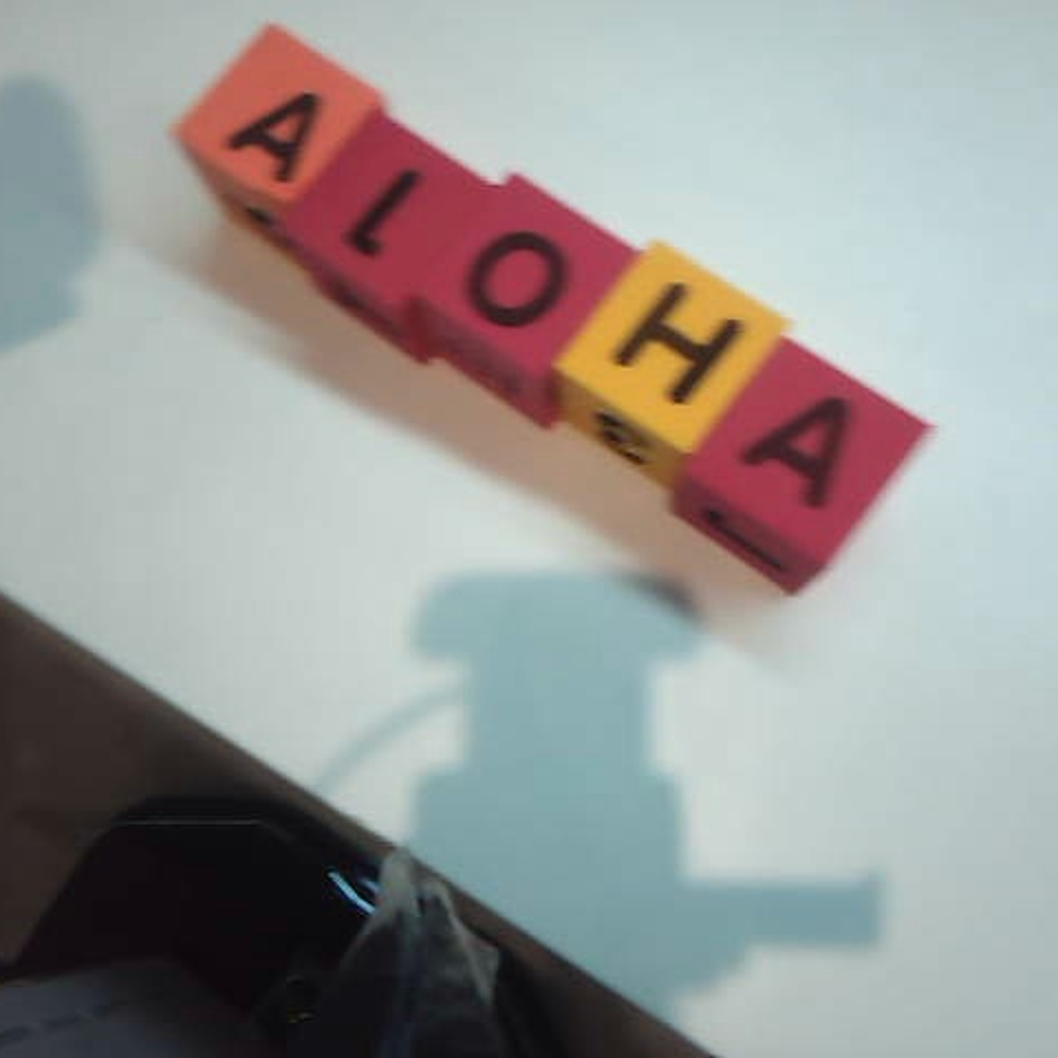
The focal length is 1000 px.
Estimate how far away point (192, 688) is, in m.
0.335
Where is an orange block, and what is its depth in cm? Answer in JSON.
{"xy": [265, 131], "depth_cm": 32.0}
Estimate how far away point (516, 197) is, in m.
0.306
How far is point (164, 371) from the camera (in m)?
0.362
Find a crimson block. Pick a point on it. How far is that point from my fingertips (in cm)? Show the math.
Where the fingertips would meet: at (417, 916), depth: about 9.6 cm
Crimson block: at (393, 199), depth: about 31.0 cm
Ahead = object depth - fingertip depth = 31.0 - 9.6 = 21.4 cm
Right of the fingertips: about -2.7 cm
Down from the fingertips: about -13.8 cm
Straight-line distance = sqrt(ahead^2 + right^2 + down^2) = sqrt(21.4^2 + (-2.7)^2 + (-13.8)^2) = 25.6 cm
